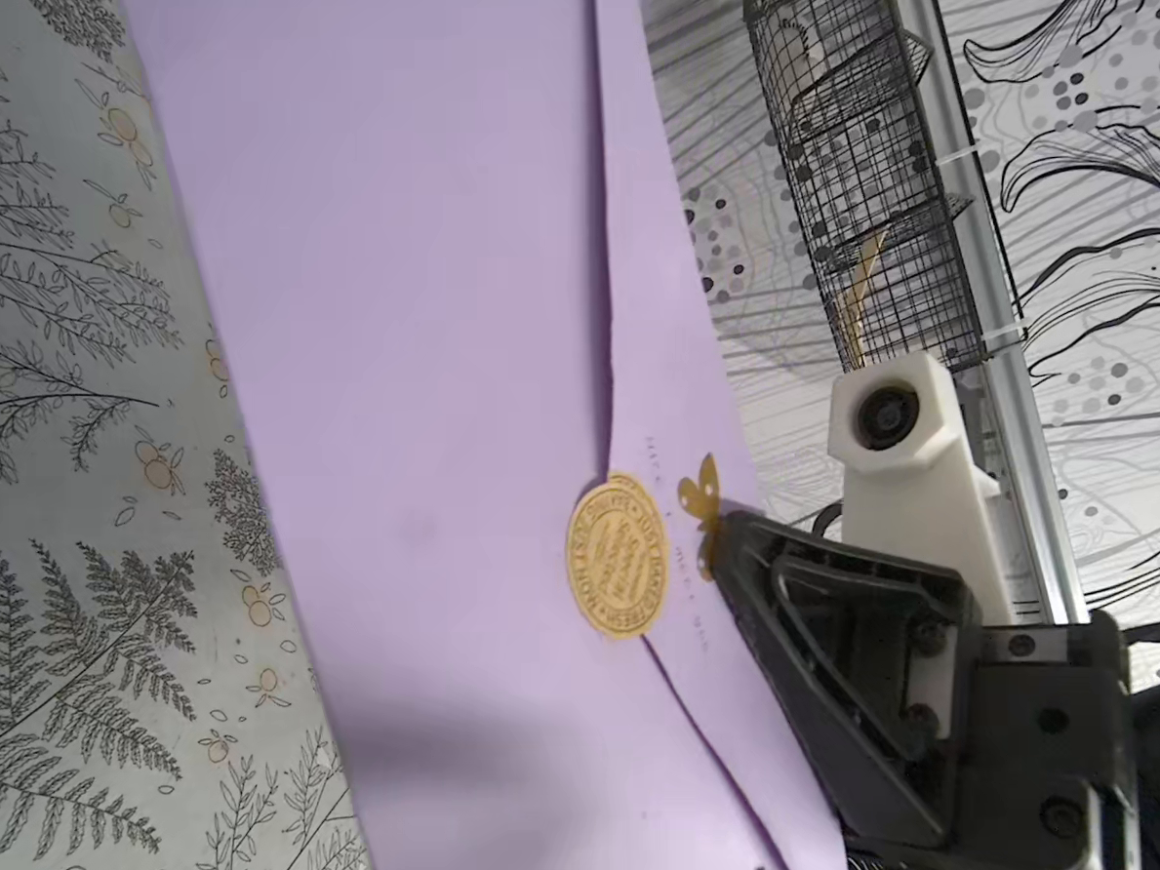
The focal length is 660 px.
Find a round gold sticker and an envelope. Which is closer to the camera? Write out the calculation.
Round gold sticker: pixel (614, 536), depth ≈ 12.2 cm
Envelope: pixel (406, 105), depth ≈ 8.8 cm
Compare the depths: 8.8 < 12.2
Closer to the camera: envelope
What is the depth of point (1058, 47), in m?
0.54
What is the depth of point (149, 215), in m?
0.26
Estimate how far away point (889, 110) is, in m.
0.57
